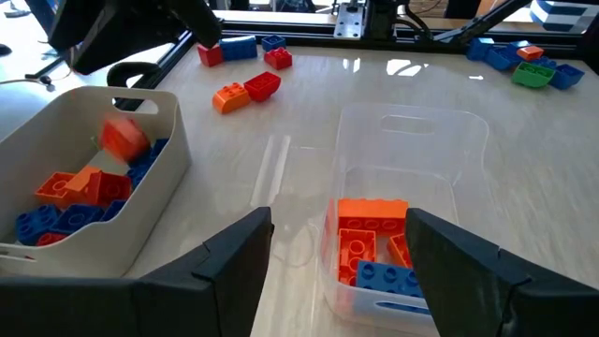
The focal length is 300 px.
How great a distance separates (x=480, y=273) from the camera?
65 mm

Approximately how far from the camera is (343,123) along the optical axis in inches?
12.09

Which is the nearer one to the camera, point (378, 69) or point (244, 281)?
point (244, 281)

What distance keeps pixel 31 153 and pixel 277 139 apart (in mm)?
259

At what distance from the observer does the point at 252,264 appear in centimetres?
8.3

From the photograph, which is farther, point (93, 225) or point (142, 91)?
point (142, 91)

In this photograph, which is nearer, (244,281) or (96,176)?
(244,281)

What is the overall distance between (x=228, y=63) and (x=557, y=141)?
509mm

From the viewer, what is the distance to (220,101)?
43.3 cm

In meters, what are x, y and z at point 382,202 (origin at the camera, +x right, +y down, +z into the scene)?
(0.072, 0.028, 0.271)

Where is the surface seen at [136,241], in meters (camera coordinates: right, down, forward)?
(-0.154, 0.064, 0.278)

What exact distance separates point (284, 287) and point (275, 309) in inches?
0.77

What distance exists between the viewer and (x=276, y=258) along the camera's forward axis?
282 mm

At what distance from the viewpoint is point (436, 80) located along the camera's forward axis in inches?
19.17

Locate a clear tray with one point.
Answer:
[411,122]

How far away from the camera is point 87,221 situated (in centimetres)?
28.1

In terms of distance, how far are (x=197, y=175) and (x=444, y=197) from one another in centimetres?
28.0

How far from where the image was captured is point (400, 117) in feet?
1.022
